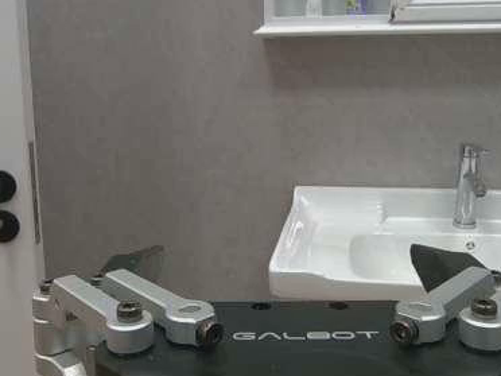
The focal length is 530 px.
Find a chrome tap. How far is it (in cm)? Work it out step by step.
Location: (469, 183)
Edges: (467, 227), (476, 144)
Span in the image = √((476 − 467)² + (227 − 144)²) = 83 px
Actual span ≈ 18.9 cm
Depth = focal length × actual span ÷ span in the image = 530 × 18.9 ÷ 83 = 120.7 cm
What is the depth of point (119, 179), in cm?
135.6
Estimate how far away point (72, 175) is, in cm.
137.3
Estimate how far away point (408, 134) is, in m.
1.230
